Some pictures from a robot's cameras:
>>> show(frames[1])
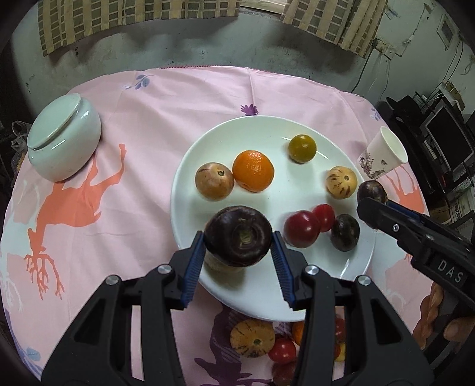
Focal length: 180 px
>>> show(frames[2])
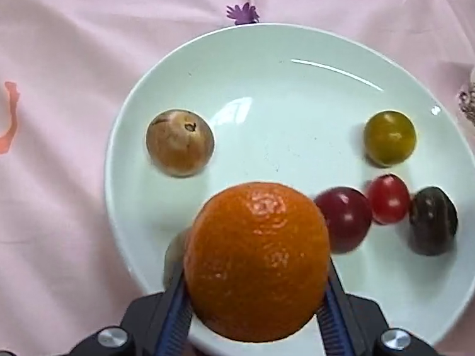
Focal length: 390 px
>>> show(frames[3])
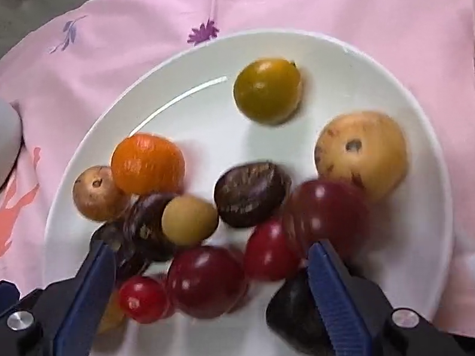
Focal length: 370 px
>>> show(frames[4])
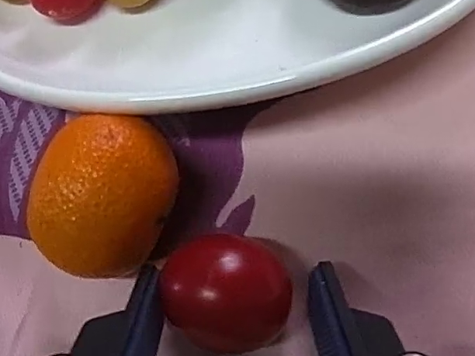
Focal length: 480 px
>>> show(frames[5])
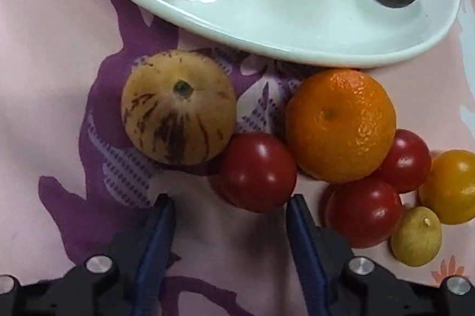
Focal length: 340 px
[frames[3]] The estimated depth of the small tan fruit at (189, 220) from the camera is 18.8 centimetres.
